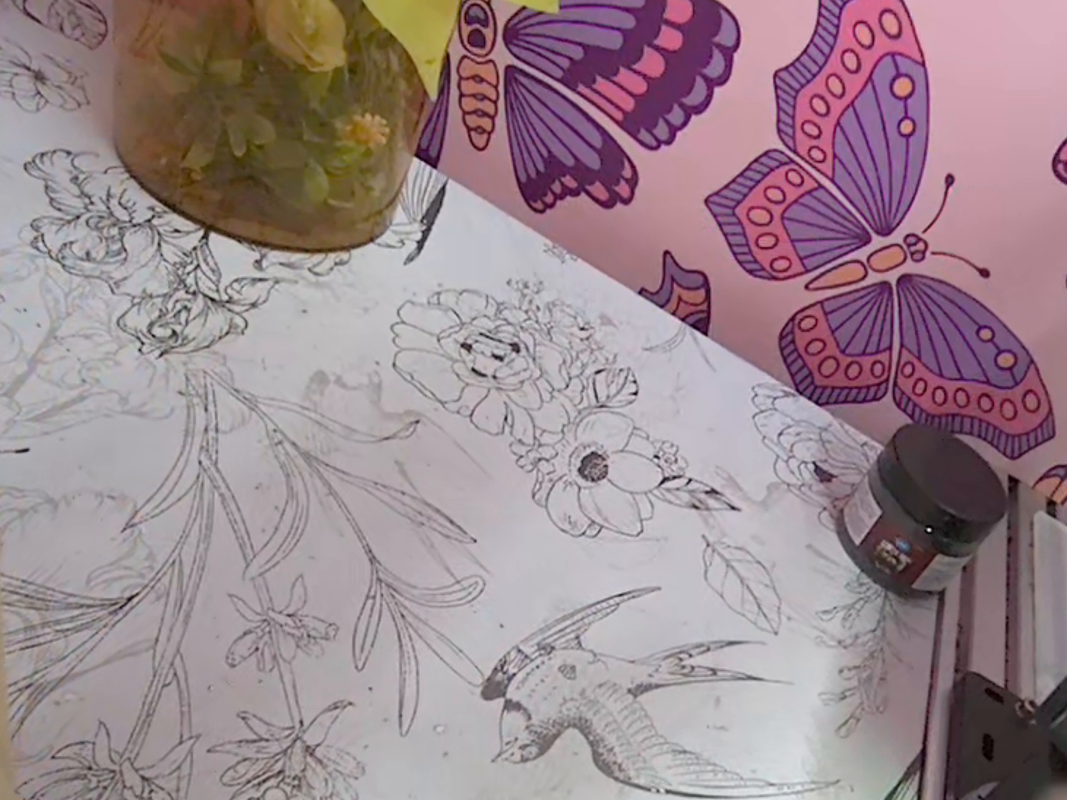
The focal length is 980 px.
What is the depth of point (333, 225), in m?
0.503
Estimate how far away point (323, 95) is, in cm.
45.3
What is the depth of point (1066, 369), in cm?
59.5
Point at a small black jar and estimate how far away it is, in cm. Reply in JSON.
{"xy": [924, 511], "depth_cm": 49.1}
